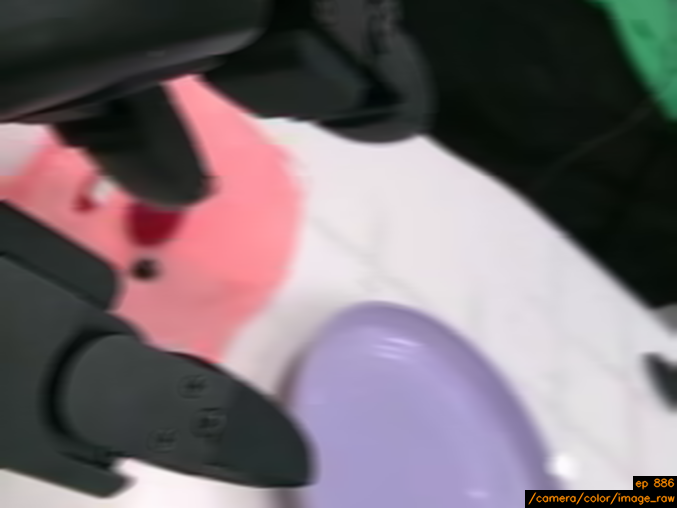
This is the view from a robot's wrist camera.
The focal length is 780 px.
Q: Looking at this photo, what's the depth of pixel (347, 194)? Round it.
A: 0.52 m.
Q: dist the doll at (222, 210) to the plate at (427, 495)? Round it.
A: 0.22 m.
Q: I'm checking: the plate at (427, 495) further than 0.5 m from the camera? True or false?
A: False.
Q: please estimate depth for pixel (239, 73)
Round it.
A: 0.13 m.
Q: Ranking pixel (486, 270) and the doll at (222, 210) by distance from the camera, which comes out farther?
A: Pixel (486, 270).
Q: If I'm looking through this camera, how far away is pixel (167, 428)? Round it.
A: 0.11 m.
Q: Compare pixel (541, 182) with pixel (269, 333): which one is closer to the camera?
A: Pixel (269, 333).
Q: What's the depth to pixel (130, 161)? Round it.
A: 0.13 m.
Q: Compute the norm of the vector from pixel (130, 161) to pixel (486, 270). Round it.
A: 0.48 m.
